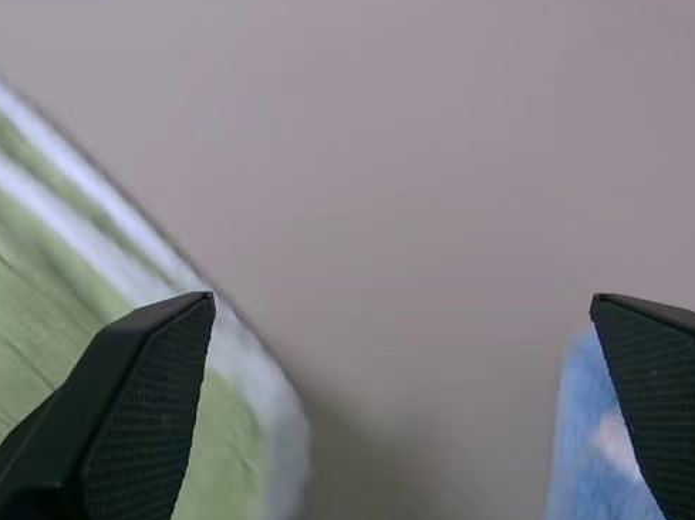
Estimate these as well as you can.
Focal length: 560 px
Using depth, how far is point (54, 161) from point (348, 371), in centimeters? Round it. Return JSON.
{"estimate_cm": 12}
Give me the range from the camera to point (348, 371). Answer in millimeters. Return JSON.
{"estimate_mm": 155}
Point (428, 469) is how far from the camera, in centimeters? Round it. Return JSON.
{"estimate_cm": 14}
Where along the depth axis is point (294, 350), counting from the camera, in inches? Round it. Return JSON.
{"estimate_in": 6}
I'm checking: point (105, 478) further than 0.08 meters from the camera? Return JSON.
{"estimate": false}
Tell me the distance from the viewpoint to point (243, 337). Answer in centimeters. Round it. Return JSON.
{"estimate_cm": 16}
